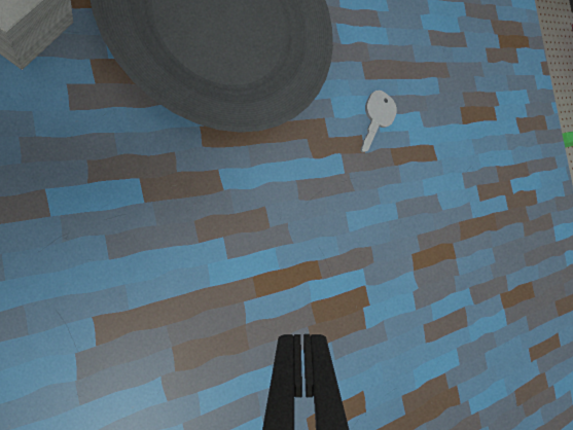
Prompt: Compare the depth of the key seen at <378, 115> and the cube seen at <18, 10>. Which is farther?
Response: The key

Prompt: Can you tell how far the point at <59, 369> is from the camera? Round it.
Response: 20 centimeters

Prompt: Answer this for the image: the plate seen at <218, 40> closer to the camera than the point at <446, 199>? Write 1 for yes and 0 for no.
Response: 1

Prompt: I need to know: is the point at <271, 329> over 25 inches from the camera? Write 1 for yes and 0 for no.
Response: 0

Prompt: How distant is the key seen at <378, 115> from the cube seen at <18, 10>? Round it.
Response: 23 centimeters

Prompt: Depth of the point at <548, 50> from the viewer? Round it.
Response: 199 centimeters

